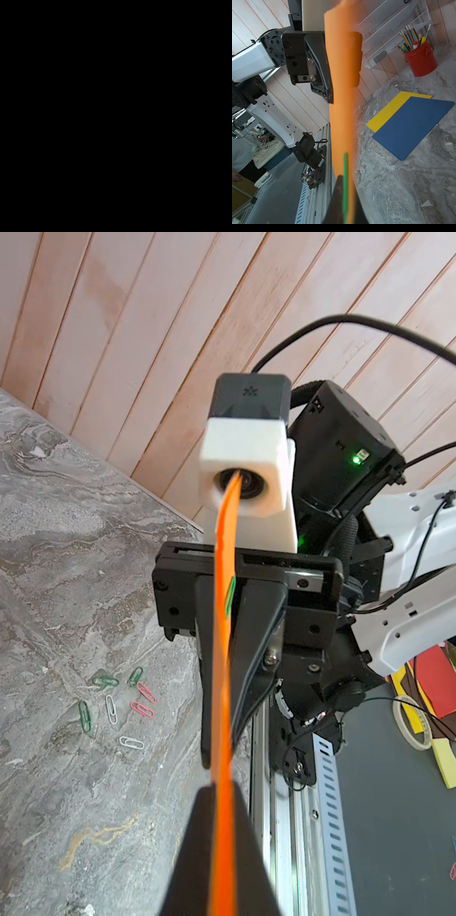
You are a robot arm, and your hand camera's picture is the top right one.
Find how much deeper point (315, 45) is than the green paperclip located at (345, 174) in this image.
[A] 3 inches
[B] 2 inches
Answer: [B]
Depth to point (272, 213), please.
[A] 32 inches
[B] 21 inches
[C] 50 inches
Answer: [B]
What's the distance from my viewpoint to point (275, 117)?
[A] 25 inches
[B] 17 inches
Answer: [B]
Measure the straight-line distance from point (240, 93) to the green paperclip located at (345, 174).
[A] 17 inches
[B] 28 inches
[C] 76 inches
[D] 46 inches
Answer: [A]
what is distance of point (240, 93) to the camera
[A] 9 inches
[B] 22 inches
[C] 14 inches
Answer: [C]
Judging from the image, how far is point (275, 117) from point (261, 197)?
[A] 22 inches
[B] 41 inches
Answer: [A]
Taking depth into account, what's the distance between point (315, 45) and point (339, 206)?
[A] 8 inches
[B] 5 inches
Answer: [B]
